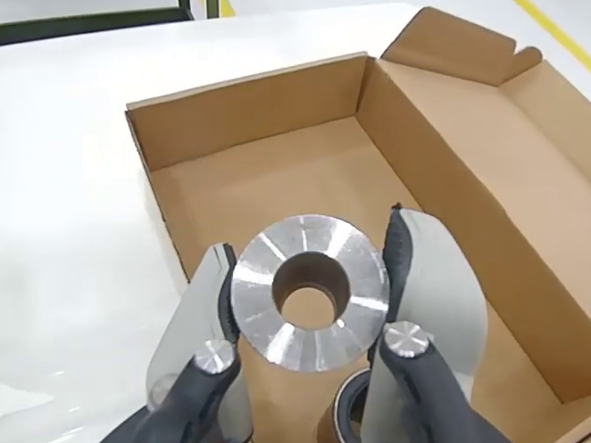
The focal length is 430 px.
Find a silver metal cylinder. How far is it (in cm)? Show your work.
Location: (318, 252)
Edges: (309, 215), (309, 371)
Size in pixels = 371 - 215 = 156 px
Actual size ≈ 4.0 cm
Distance = focal length × actual size / size in pixels = 430 × 4.0 / 156 = 11.0 cm
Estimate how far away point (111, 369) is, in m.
0.276
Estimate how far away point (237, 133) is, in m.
0.371
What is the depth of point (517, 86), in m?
0.482
